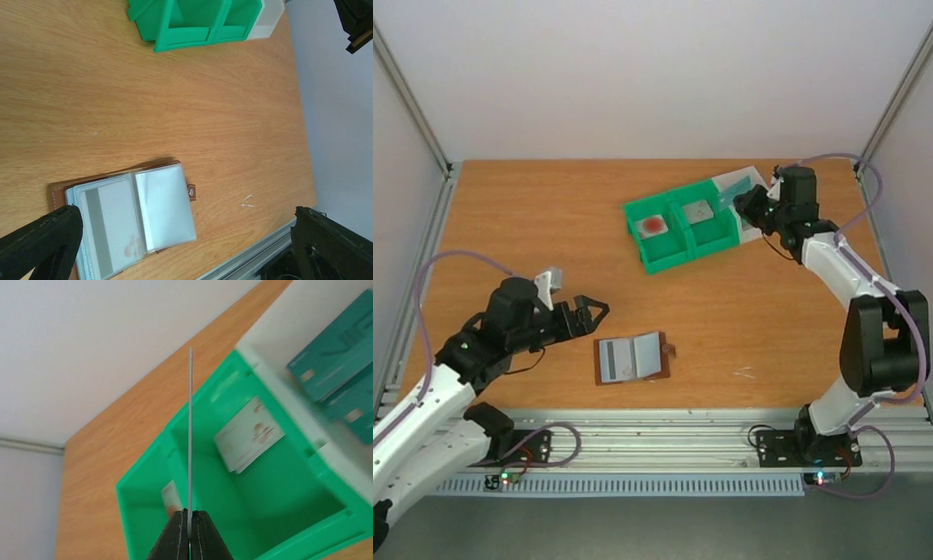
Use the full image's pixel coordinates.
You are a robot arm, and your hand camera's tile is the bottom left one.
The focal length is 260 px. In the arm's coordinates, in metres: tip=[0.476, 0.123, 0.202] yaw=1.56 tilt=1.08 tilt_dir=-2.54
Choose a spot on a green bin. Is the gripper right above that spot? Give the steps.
Green bin: at (144, 494)
Going straight down, the gripper lands at: (331, 527)
Error right in the image ≈ -0.238 m
Error up in the image ≈ 0.044 m
Image right, in the arm's axes = (cos(yaw), sin(yaw)) = (cos(1.56), sin(1.56)) = (0.011, 1.000)
Image up, in the arm's axes = (-sin(yaw), cos(yaw)) = (-1.000, 0.011)
Move = error right * image right + error up * image up = -0.238 * (0.011, 1.000) + 0.044 * (-1.000, 0.011) = (-0.047, -0.238) m
New position = tip + move = (0.476, 0.123) + (-0.047, -0.238) = (0.429, -0.115) m
Distance to move = sqrt((-0.047)^2 + (-0.238)^2) = 0.243 m
Lined up (within 0.02 m)? 0.243 >= 0.02, so no
